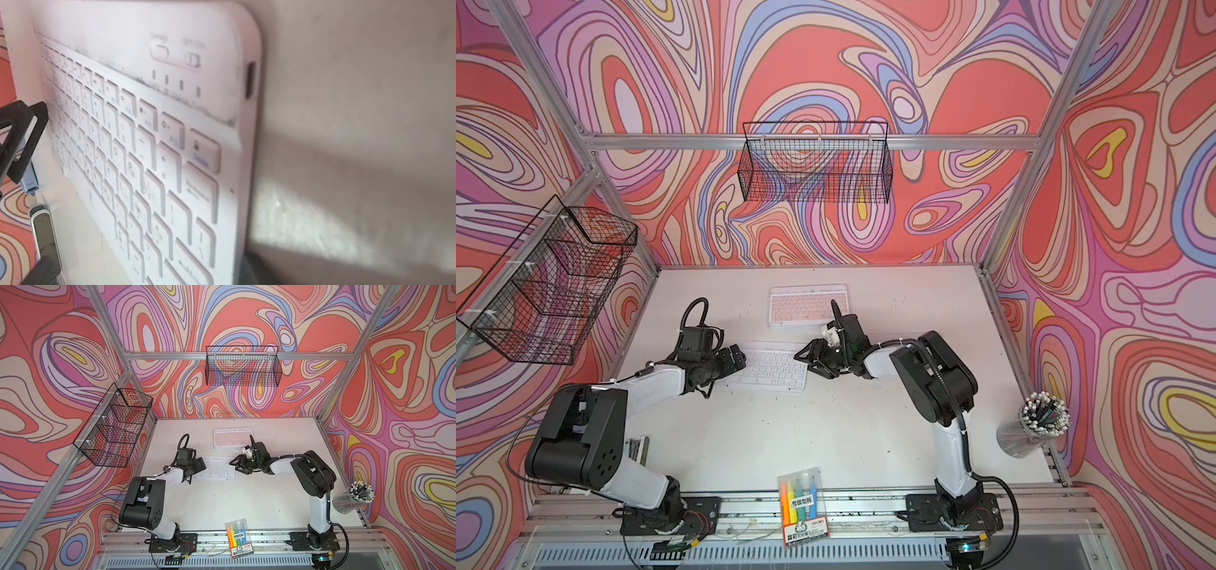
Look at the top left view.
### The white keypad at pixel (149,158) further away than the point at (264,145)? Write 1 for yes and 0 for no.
1

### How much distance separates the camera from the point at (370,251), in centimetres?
8.1 centimetres

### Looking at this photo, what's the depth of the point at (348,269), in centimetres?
8.6 centimetres

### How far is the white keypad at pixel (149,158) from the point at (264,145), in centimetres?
5.3 centimetres

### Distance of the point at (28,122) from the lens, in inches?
7.9 inches

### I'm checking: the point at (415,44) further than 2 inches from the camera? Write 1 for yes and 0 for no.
1

